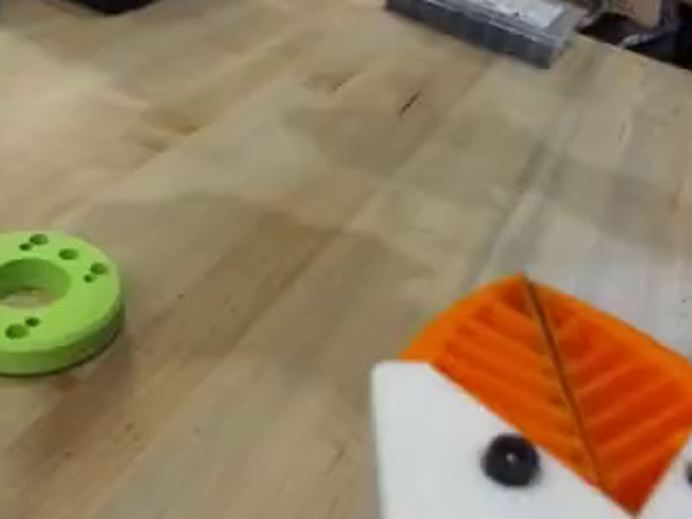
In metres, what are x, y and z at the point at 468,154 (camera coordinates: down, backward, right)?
(-0.082, -0.622, 0.096)

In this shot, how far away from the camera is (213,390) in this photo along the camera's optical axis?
14.68 inches

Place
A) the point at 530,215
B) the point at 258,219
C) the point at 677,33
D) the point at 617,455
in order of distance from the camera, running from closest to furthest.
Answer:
the point at 617,455
the point at 258,219
the point at 530,215
the point at 677,33

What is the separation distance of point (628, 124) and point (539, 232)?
247mm

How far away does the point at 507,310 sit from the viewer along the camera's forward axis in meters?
0.157

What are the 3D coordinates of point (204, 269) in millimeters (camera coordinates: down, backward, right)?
(6, -444, -80)

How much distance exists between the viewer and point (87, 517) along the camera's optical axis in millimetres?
306

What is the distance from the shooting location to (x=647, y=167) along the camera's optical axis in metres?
0.670

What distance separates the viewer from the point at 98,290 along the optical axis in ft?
1.253

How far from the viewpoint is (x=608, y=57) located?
874 mm

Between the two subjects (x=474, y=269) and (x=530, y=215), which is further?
(x=530, y=215)

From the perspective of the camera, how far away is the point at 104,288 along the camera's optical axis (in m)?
0.383

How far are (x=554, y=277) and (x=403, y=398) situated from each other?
0.407 meters

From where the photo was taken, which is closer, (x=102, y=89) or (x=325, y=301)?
(x=325, y=301)

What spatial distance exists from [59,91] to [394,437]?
1.731 ft

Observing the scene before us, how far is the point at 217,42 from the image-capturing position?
2.290 ft

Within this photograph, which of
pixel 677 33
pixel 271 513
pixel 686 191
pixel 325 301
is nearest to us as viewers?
pixel 271 513

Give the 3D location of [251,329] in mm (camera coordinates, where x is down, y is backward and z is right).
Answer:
(37, -412, -49)

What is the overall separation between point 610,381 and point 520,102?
2.035 ft

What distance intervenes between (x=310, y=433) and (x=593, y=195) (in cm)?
34.8

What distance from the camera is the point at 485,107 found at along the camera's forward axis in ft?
2.303

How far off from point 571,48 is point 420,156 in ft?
1.208

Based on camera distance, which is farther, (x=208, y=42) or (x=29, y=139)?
(x=208, y=42)
